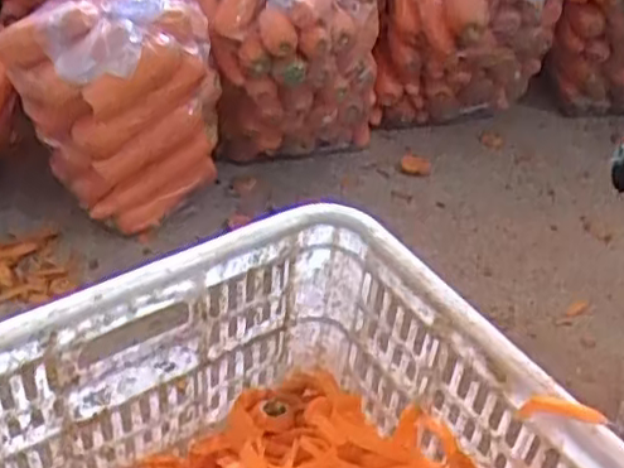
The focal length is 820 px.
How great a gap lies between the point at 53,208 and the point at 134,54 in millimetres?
291

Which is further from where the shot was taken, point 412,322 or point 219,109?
point 219,109

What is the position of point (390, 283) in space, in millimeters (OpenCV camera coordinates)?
(65, 41, 683)

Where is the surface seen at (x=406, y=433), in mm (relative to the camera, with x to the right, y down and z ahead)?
(82, 173, 713)

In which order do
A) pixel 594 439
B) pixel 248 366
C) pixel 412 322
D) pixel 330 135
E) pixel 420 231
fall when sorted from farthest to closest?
pixel 330 135, pixel 420 231, pixel 248 366, pixel 412 322, pixel 594 439

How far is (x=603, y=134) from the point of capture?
5.204ft

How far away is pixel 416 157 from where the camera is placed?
1396 mm

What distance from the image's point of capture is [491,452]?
0.643m

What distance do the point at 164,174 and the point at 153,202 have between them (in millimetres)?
47

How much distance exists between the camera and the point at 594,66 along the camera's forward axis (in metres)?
1.301

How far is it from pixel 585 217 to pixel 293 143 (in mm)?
472

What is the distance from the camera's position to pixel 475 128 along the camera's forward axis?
148.0 centimetres

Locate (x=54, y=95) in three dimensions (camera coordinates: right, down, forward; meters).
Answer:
(-0.326, -0.176, 1.043)

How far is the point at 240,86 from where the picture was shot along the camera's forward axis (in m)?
1.200

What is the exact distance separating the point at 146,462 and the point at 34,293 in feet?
1.295

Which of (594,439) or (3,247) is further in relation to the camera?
(3,247)

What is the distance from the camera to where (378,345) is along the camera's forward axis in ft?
2.403

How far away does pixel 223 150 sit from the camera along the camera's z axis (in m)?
1.346

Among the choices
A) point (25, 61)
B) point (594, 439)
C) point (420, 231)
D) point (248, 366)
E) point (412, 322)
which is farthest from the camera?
point (420, 231)

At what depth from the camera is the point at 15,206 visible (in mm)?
1256

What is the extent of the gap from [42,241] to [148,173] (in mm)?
203

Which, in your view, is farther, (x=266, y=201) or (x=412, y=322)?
(x=266, y=201)

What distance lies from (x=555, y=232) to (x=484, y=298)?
19.2 cm
